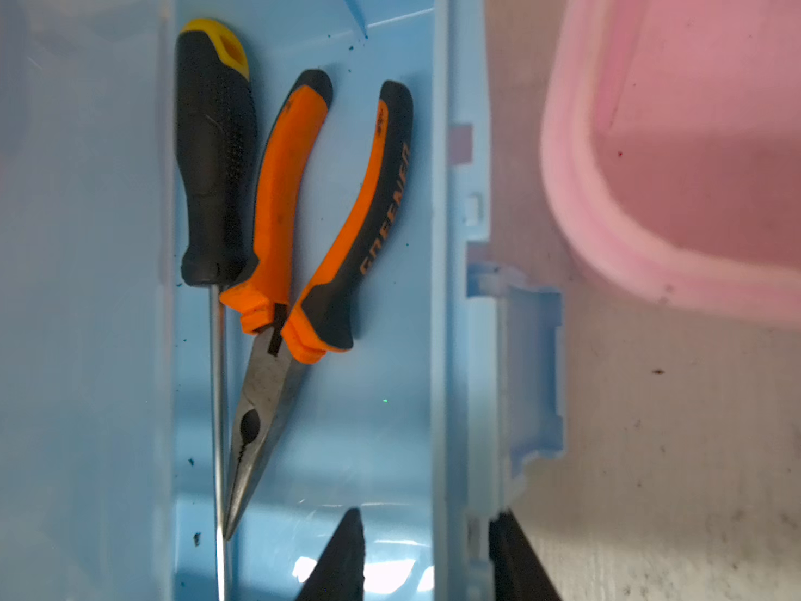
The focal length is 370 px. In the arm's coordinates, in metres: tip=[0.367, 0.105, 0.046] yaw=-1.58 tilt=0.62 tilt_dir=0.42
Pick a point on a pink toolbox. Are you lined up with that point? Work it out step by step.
Pink toolbox: at (733, 168)
Where the gripper would land if it went straight down: (442, 484)
Gap right in the picture: about 0.089 m
Gap up in the picture: about 0.095 m
Picture right, in the arm's axes = (cos(yaw), sin(yaw)) = (cos(-1.58), sin(-1.58)) = (-0.009, -1.000)
Picture up, in the arm's axes = (-sin(yaw), cos(yaw)) = (1.000, -0.009)
Move = gap right * picture right + gap up * picture up = 0.089 * (-0.009, -1.000) + 0.095 * (1.000, -0.009) = (0.094, -0.090) m
New position = tip + move = (0.367, 0.105) + (0.094, -0.090) = (0.461, 0.015) m
Distance to move = sqrt(0.094^2 + (-0.090)^2) = 0.130 m
Lined up (within 0.02 m)? 0.130 >= 0.02, so no
